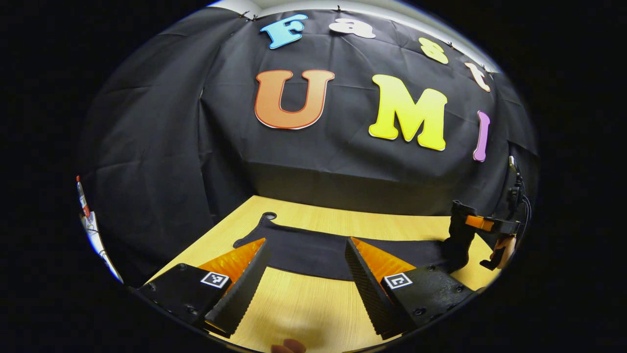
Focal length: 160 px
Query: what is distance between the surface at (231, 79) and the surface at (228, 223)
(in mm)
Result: 675 millimetres
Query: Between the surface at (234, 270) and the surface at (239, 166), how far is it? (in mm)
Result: 636 millimetres
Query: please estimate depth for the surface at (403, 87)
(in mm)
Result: 436 millimetres
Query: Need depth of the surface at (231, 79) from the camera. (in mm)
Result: 489 millimetres
